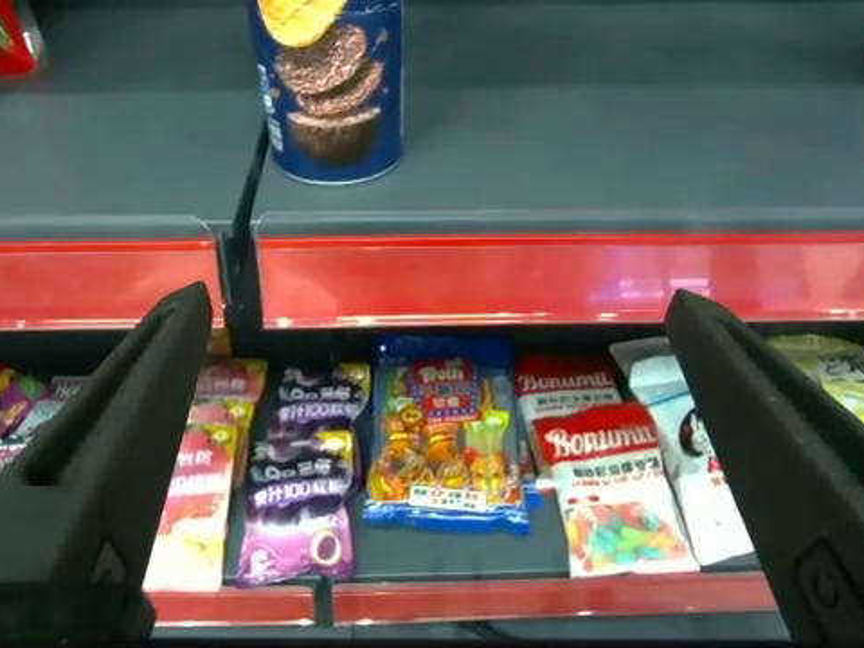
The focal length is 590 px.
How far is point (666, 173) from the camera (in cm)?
28.3
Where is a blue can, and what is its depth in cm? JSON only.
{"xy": [330, 42], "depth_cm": 23.1}
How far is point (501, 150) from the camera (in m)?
0.30
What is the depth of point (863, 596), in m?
0.07
